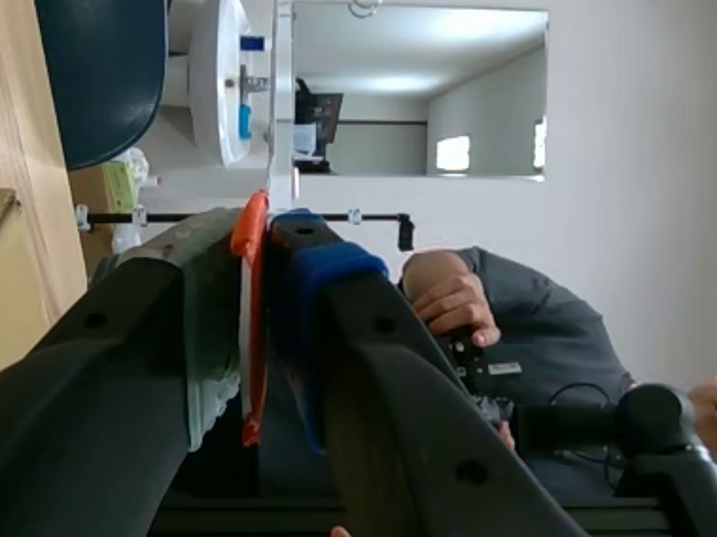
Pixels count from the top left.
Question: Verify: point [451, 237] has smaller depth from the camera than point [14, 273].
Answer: Nope.

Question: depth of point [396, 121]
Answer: About 289 centimetres.

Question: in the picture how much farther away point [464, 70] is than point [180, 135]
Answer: About 45 centimetres.

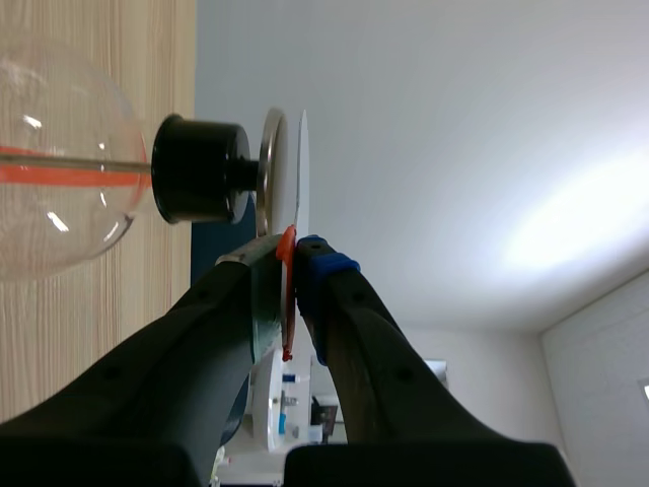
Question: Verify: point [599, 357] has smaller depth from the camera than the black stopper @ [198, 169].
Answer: Nope.

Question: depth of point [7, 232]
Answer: About 21 centimetres.

